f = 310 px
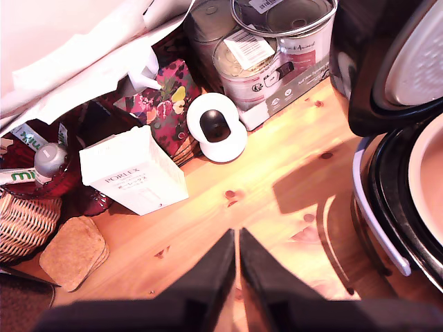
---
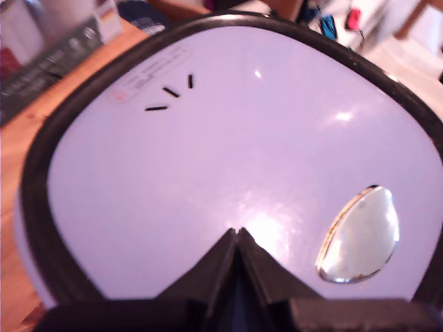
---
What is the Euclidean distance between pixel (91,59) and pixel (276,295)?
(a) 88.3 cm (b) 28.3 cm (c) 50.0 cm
(c) 50.0 cm
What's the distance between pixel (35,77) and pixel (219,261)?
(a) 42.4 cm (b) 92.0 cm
(a) 42.4 cm
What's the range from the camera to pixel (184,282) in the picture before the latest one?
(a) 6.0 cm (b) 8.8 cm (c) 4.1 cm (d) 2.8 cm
(b) 8.8 cm
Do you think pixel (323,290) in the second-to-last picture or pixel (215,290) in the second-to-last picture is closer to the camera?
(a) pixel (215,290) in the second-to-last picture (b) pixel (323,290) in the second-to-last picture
(a) pixel (215,290) in the second-to-last picture
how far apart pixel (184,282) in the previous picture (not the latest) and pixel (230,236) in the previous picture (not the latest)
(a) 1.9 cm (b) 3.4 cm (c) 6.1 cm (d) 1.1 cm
(b) 3.4 cm
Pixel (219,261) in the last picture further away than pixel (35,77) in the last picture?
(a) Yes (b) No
(b) No
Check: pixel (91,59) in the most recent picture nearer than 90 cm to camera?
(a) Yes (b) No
(a) Yes
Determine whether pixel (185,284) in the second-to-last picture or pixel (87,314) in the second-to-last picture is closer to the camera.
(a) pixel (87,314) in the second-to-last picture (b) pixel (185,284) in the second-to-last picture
(a) pixel (87,314) in the second-to-last picture
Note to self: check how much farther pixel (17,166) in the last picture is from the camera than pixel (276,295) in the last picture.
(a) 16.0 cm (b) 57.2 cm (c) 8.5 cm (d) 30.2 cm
(d) 30.2 cm
